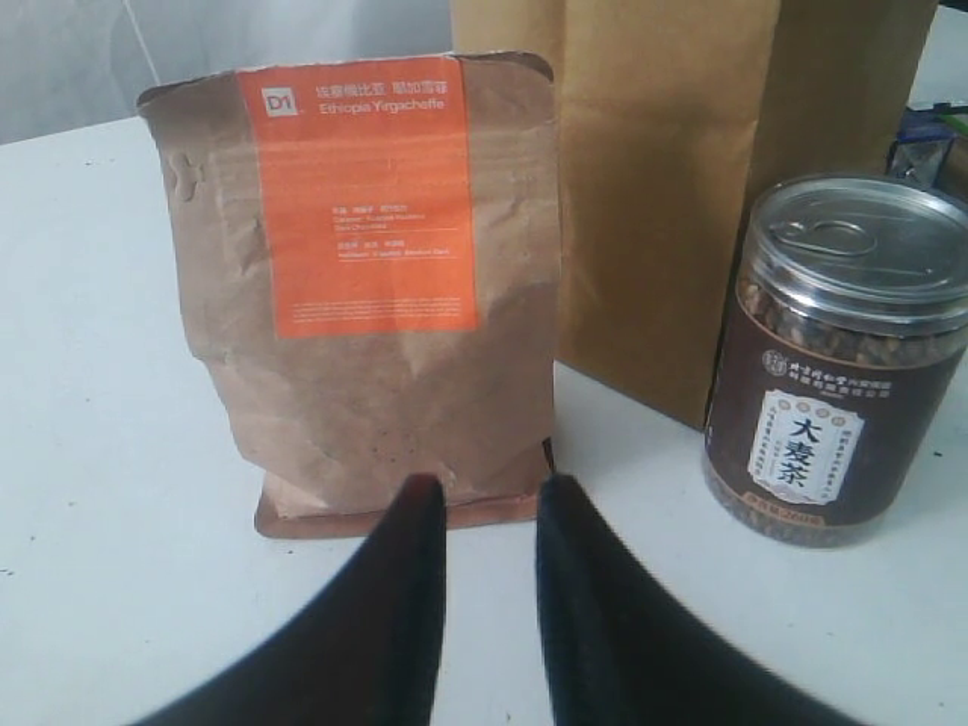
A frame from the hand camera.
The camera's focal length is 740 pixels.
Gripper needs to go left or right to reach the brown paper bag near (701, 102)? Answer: Right.
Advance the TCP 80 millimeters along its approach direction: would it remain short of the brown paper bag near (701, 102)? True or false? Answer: True.
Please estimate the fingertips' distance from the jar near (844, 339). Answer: 15.3 centimeters.
